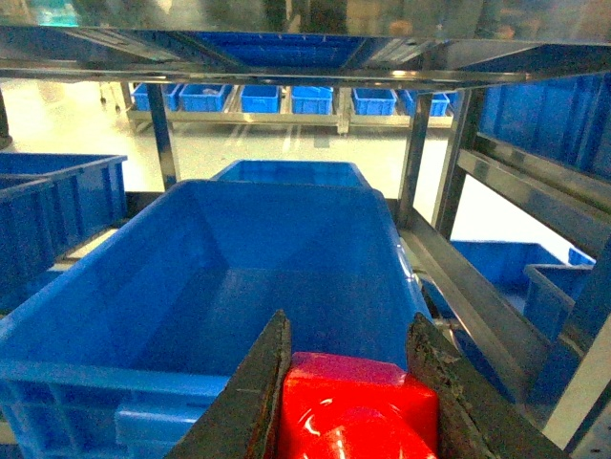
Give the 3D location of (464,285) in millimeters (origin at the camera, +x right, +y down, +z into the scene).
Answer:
(287, 87, 712)

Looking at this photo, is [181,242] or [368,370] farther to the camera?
[181,242]

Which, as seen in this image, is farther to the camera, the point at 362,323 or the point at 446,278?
the point at 446,278

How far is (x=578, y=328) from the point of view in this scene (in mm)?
345

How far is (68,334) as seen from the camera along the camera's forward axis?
33.9 cm

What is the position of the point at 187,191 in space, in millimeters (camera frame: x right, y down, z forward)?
(-198, -76, 620)

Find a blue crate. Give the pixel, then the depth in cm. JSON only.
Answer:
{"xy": [239, 288], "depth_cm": 64.0}

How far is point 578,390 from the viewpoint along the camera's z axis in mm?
355

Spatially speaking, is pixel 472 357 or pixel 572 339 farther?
pixel 472 357

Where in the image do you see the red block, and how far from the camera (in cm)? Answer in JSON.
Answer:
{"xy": [358, 410], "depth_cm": 7.1}

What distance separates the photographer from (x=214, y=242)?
0.677 m

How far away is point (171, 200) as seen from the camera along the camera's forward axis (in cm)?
56.7

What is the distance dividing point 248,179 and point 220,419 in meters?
1.017

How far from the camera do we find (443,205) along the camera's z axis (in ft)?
3.318

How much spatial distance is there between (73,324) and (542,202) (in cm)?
71.2

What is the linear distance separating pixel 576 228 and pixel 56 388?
671 millimetres

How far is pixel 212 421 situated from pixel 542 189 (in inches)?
29.49

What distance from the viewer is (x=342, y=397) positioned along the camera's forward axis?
7.4 centimetres

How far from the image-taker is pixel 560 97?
691 mm
